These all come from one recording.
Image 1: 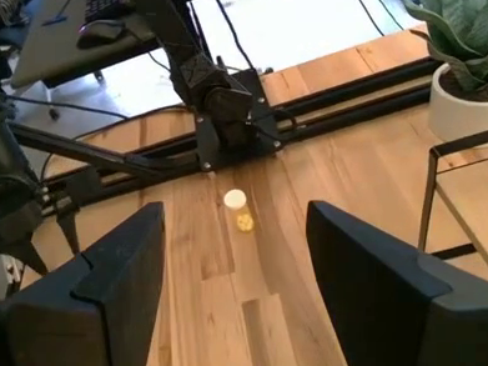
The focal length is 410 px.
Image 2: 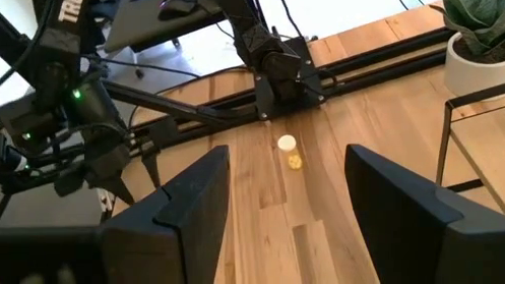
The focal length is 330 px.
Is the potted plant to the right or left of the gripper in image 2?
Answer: Right.
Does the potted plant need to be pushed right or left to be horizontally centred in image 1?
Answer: Left.
